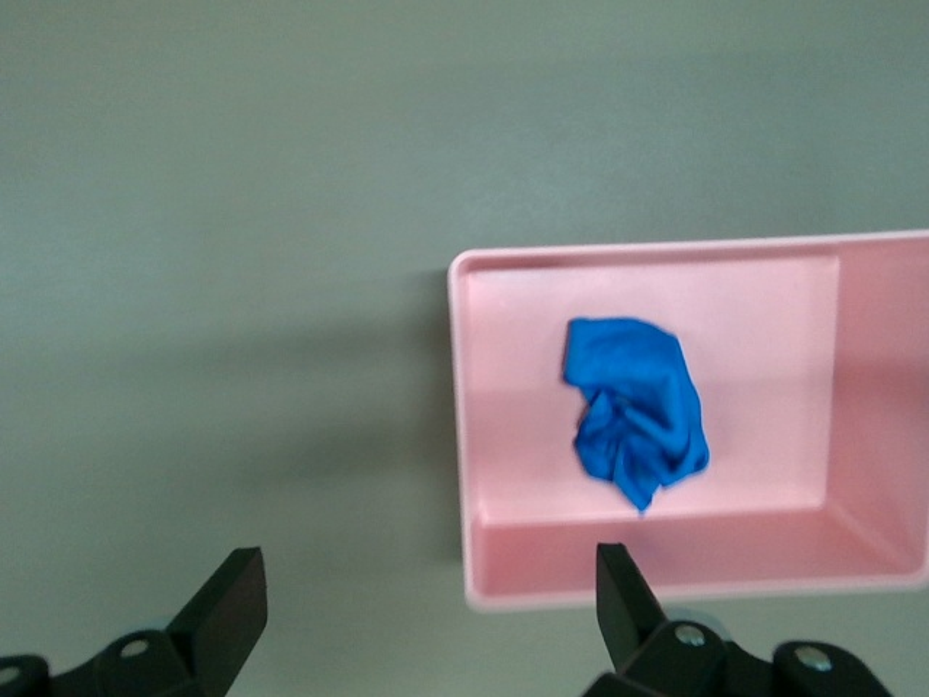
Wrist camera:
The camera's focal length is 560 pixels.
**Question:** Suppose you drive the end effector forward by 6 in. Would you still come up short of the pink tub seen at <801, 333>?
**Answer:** yes

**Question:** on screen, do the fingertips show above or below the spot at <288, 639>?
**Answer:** above

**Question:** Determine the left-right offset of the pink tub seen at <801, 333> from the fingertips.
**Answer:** right 27.6 cm

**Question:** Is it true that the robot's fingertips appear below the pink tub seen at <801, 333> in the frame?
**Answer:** yes

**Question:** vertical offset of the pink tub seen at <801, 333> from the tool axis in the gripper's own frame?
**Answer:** up 4.1 cm

